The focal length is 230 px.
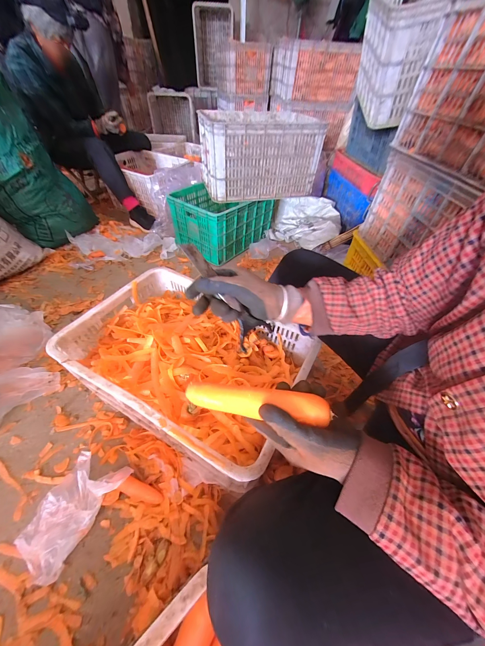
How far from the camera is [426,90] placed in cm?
54.1

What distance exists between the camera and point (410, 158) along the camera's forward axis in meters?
0.598

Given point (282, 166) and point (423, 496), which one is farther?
point (282, 166)

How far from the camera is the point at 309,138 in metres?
0.956

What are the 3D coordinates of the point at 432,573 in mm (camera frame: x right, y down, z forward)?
(156, 206, 189)

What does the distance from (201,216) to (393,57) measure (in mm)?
805

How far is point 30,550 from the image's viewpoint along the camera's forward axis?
1.526ft

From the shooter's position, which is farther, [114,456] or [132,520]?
[114,456]

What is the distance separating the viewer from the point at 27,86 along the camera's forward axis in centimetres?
114.9

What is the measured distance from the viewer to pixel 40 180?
3.437 ft

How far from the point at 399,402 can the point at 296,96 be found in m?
1.949

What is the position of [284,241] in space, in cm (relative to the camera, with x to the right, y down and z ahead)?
(23.6, -46.3, 130.3)

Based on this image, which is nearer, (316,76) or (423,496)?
(423,496)

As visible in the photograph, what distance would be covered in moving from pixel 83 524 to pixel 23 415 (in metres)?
0.359

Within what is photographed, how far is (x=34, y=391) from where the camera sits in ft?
2.291

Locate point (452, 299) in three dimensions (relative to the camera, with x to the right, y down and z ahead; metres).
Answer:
(0.239, -0.027, 0.261)

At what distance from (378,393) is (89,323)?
63.7cm

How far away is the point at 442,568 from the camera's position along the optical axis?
18.9 cm

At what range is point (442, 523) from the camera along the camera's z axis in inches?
7.78

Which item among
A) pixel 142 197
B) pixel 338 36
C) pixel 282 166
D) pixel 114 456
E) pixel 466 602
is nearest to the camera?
pixel 466 602

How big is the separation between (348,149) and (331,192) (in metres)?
0.220

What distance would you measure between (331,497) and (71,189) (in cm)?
168.7

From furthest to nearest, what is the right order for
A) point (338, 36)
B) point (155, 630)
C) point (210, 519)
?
point (338, 36), point (210, 519), point (155, 630)
